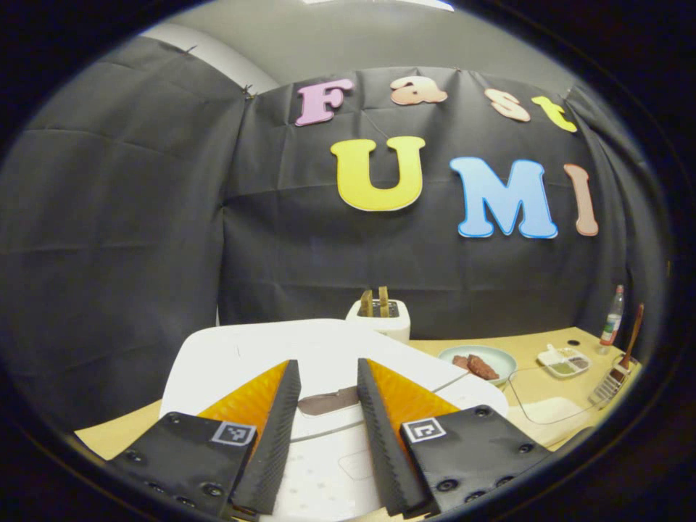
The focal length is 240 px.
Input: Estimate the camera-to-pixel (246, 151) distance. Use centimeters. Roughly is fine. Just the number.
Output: 89
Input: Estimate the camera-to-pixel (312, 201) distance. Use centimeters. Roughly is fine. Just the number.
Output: 83
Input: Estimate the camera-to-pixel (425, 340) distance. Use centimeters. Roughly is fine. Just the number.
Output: 74
